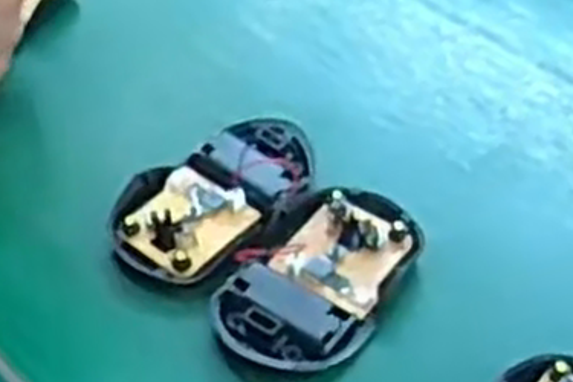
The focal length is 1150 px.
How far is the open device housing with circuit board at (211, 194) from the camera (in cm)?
48.8
